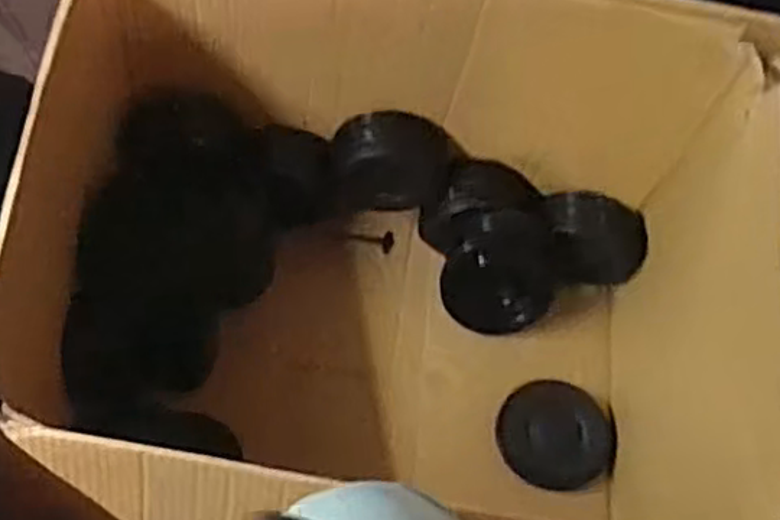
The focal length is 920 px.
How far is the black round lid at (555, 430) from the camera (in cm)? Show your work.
Edges: (494, 436), (618, 436)
Real size ~ 13.7 cm
Size in pixels = 618 - 494 = 124 px
Depth = focal length * real size / size in pixels = 920 * 13.7 / 124 = 101.6 cm
